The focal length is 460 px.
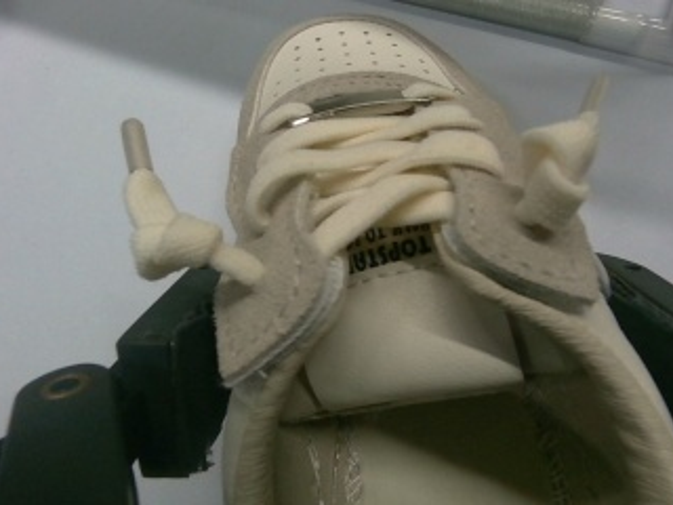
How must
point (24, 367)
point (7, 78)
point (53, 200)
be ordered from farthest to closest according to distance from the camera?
point (7, 78)
point (53, 200)
point (24, 367)

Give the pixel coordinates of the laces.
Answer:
(369, 179)

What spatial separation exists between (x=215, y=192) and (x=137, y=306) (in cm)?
4.2

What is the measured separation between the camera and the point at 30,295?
146mm

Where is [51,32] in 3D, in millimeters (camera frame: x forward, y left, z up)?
(199, 118, 92)

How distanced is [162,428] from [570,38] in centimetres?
16.7

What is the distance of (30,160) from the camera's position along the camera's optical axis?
0.558 ft

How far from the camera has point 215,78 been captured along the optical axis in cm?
17.2

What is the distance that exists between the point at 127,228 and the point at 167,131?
0.038 metres

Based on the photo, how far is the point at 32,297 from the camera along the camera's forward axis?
146 millimetres

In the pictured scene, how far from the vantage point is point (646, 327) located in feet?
0.222

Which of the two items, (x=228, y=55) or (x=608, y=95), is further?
(x=228, y=55)

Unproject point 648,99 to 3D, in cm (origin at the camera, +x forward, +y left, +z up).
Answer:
(13.8, -10.0, 4.9)

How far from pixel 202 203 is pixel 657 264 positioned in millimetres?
135

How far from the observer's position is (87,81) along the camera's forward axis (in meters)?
0.183

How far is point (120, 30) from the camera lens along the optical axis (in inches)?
7.59

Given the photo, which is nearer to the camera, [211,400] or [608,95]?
[211,400]

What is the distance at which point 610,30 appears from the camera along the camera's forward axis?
14.2cm
